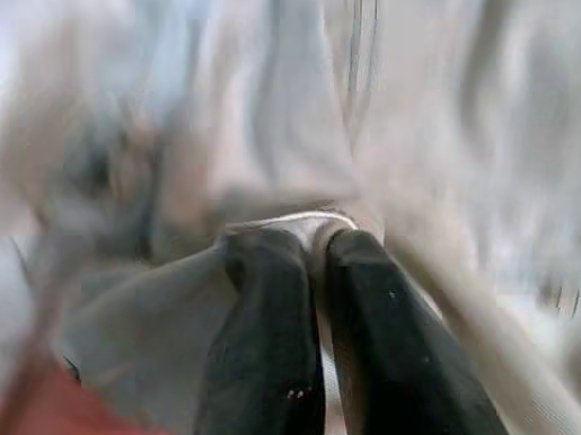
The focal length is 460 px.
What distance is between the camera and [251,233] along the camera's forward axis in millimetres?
97

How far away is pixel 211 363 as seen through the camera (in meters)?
0.063

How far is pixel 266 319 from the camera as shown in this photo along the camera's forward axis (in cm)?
6.3

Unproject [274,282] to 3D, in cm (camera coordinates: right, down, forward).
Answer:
(-0.3, 1.0, 7.1)

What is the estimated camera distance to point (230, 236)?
10.2 centimetres

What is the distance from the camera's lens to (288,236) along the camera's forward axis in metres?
0.094

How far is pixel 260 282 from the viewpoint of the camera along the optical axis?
0.236 feet

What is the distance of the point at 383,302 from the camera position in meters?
0.067

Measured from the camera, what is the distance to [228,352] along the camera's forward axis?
6.2cm

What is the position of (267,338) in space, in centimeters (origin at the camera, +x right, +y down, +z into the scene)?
(-0.3, 1.6, 6.1)

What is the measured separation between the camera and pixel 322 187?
0.432ft
